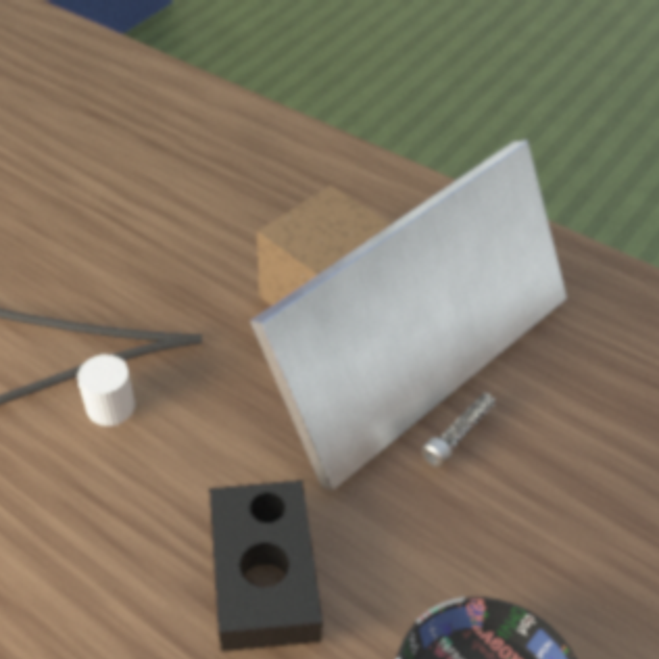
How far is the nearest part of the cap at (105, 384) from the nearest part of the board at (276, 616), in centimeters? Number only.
7
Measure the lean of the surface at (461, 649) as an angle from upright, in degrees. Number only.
90
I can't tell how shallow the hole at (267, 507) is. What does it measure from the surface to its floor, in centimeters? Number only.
2
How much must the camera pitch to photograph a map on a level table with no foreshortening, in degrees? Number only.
43
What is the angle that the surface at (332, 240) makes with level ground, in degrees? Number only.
0
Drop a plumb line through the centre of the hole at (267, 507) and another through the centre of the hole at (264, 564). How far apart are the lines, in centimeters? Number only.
3
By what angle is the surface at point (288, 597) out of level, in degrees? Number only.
0
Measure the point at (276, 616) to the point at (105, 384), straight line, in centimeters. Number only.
14
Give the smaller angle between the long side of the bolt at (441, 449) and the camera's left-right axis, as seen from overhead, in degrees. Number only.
50
